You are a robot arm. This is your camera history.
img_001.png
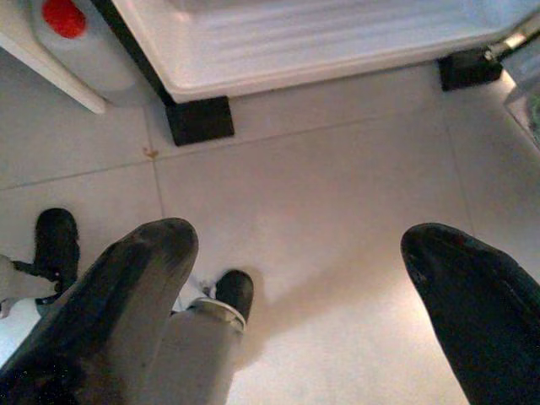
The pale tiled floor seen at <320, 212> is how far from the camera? 644 millimeters
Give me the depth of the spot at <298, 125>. 657 millimeters
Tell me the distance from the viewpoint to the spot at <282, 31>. 584 millimeters
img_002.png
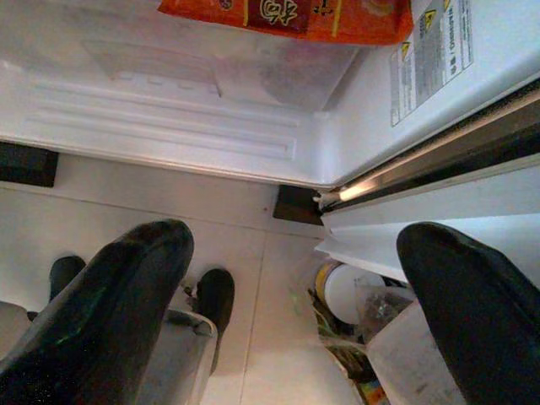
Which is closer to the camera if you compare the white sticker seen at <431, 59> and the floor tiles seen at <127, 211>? the white sticker
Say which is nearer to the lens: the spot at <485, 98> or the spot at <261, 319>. the spot at <485, 98>
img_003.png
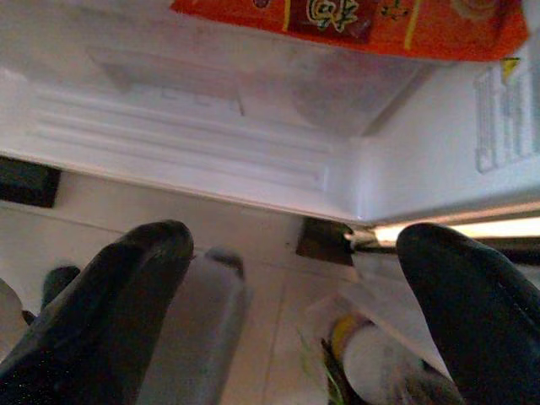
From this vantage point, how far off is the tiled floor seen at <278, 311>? 581 millimeters
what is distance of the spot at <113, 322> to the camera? 60 millimeters
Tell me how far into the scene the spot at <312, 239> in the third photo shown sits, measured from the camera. 563 millimeters
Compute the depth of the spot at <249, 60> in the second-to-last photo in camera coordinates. 422 millimeters
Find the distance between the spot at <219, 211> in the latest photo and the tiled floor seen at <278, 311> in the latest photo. 198 millimeters
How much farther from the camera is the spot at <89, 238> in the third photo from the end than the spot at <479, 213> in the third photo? 396 millimeters
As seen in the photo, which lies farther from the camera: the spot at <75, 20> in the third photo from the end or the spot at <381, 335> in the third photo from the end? the spot at <381, 335> in the third photo from the end
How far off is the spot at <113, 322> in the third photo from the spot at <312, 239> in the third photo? 514 millimeters
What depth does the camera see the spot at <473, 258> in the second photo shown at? 75 millimeters
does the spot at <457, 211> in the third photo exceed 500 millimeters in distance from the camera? no
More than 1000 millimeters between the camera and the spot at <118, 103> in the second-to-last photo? no
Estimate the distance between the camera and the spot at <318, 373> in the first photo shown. 612 millimeters
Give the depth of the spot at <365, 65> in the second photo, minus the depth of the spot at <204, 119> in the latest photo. -126 millimeters
